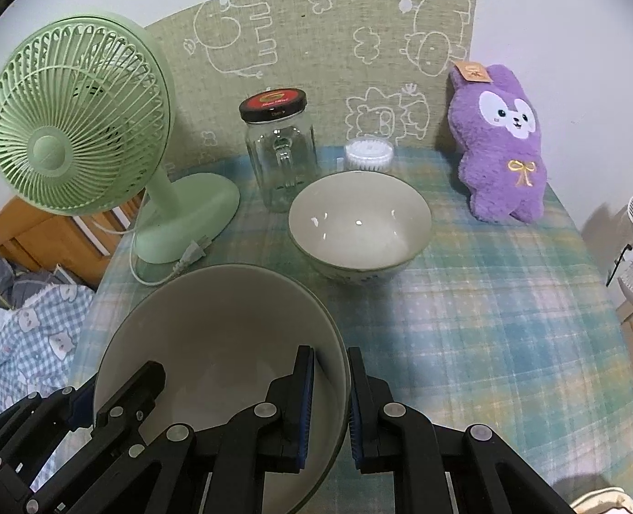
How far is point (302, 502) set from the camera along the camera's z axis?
67mm

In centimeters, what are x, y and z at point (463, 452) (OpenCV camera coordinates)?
(4.1, 5.4, 5.7)

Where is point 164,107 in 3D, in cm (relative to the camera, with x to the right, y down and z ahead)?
(-12.4, -12.6, 18.3)

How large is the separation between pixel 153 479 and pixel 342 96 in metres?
0.427

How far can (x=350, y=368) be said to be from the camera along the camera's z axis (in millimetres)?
96

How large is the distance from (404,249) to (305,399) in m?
0.204

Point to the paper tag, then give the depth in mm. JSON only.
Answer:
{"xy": [472, 72], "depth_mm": 263}

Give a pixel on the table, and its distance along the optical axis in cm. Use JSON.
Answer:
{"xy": [489, 337], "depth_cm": 21.9}

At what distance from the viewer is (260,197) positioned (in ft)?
1.246

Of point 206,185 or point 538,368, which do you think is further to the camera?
point 206,185

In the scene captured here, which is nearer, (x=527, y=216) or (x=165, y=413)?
(x=165, y=413)

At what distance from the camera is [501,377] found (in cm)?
19.2

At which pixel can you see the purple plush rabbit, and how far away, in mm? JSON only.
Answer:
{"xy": [503, 154], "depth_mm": 262}

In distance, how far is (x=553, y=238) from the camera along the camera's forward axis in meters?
0.281

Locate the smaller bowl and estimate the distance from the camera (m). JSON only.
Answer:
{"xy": [360, 227], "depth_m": 0.277}

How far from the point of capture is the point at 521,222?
30.3 centimetres

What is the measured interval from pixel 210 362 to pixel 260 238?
196mm

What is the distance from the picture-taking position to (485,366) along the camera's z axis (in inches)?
7.97

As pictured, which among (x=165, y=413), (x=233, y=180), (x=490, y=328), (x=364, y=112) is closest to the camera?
(x=165, y=413)

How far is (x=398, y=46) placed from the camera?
286 millimetres

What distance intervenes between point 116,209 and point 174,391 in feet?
1.821

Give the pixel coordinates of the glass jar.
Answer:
[283,168]
